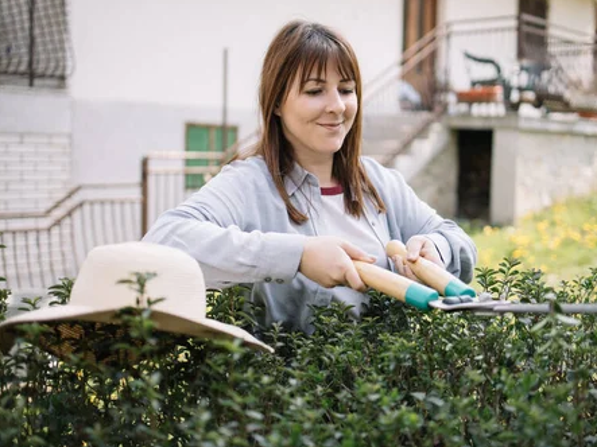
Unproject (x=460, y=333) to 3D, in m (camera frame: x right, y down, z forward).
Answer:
(0.45, 0.31, 2.17)

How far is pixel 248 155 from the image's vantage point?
8.67ft

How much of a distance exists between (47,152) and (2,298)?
6363 millimetres

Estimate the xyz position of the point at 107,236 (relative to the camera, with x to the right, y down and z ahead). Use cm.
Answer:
(-219, 15, 900)

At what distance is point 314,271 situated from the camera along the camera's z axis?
2.14 metres

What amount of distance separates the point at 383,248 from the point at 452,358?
2.05 feet

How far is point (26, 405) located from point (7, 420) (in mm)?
234

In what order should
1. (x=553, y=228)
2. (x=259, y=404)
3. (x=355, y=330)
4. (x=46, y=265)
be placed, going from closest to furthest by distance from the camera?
1. (x=259, y=404)
2. (x=355, y=330)
3. (x=46, y=265)
4. (x=553, y=228)

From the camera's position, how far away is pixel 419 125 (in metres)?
11.4

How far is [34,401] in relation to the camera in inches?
76.2

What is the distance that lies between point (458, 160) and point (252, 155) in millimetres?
9746

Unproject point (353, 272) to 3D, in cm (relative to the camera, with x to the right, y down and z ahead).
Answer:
(15, 13, 207)

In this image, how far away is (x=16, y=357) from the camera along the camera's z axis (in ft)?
6.14

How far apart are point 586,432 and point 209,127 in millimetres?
8765

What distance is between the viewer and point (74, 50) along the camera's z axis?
8.57 meters

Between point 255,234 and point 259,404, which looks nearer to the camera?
point 259,404

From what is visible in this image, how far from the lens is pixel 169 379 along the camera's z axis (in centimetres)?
190

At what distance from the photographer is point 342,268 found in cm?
209

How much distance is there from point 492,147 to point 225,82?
4188mm

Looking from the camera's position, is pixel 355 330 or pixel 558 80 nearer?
pixel 355 330

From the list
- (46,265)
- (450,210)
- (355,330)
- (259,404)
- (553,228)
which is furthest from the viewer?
(450,210)

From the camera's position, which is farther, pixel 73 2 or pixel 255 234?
pixel 73 2

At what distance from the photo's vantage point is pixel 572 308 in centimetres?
170
